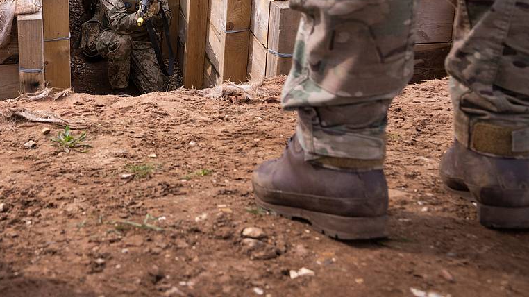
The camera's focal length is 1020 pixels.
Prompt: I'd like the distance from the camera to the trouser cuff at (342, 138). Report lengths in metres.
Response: 2.27 metres

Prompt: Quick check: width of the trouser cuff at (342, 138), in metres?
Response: 0.14 metres

